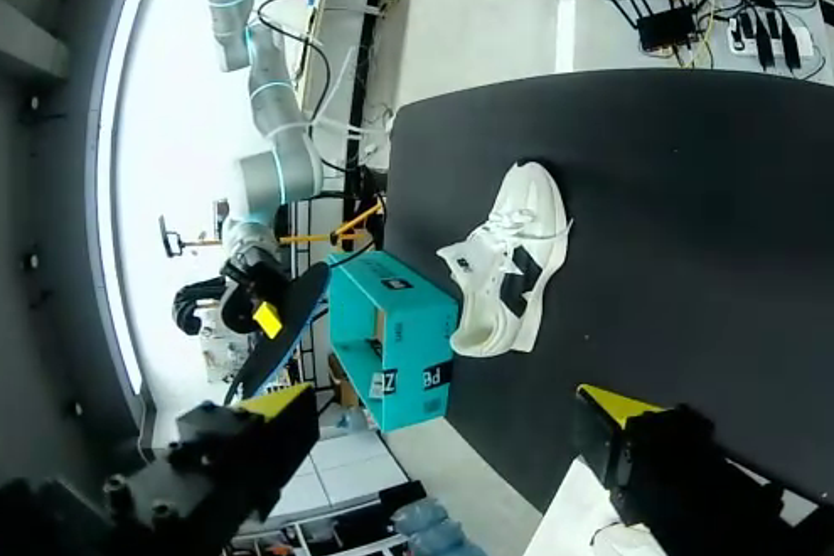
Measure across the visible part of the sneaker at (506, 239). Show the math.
True size: about 27.7 cm
Opposite edges: (465, 354), (534, 164)
Apparent size = sqrt((534 - 465)^2 + (354 - 164)^2) = 202 px
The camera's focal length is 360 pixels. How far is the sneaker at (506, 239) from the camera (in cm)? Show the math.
Depth = focal length * true size / apparent size = 360 * 27.7 / 202 = 49.4 cm
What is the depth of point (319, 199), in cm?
322.7
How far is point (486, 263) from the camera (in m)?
0.443
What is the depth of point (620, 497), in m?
0.065
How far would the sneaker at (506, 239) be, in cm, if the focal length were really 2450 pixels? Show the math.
Depth = focal length * true size / apparent size = 2450 * 27.7 / 202 = 336.0 cm
